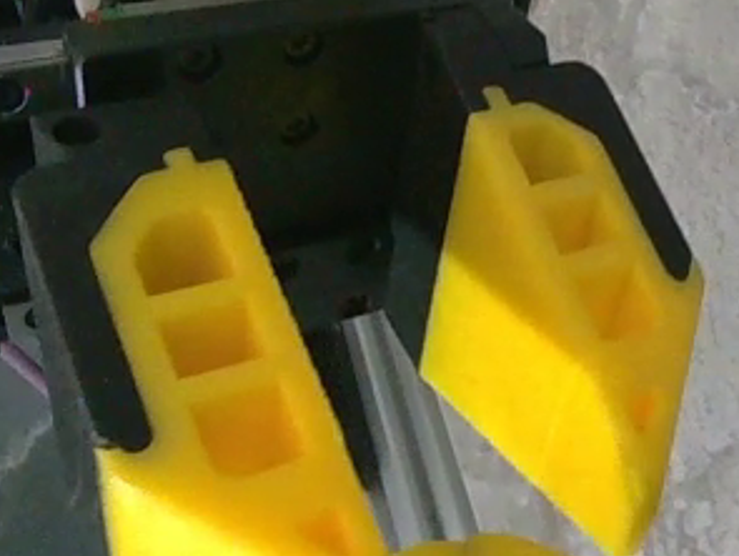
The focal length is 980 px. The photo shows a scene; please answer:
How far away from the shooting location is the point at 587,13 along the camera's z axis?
440 millimetres

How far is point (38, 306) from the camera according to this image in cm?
12.4

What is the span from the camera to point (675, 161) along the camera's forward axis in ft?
1.261

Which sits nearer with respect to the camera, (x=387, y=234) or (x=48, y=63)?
(x=48, y=63)

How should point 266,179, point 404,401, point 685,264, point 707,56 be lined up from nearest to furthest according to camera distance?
point 685,264 < point 266,179 < point 707,56 < point 404,401

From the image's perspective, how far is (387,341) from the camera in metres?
0.453

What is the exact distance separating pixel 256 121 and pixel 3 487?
530mm

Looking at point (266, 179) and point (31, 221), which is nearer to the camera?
point (31, 221)

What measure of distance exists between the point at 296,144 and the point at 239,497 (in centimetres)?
6.7

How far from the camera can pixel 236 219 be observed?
124 millimetres

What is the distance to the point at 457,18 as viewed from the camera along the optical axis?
15.2 cm

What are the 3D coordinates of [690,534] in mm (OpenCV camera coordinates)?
(111, 89, 336)

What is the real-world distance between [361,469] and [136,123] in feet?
1.065

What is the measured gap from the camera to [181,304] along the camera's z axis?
0.118 meters

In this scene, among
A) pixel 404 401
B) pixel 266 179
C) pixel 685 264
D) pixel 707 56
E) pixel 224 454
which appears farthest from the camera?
pixel 404 401

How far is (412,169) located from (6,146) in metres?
0.064

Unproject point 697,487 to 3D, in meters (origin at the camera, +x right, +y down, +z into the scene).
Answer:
(0.115, 0.073, 0.339)

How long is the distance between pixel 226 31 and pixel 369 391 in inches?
12.71

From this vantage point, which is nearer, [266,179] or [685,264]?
[685,264]

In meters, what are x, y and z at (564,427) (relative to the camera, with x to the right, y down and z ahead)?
(0.027, 0.021, 0.137)

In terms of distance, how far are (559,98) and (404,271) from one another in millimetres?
47

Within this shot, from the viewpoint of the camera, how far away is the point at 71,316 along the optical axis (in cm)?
11.5

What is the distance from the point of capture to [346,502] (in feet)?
0.367
